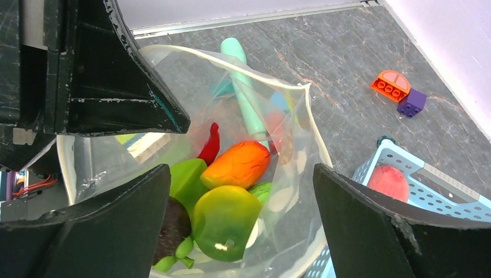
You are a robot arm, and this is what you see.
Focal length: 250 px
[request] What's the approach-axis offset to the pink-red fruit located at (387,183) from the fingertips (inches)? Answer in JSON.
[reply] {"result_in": 3.5}
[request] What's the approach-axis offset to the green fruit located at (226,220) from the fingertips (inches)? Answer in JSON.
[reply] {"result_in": 0.3}
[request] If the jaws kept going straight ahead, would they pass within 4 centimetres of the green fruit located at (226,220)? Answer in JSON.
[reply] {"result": false}
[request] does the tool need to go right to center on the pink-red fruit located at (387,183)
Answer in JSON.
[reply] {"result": true}
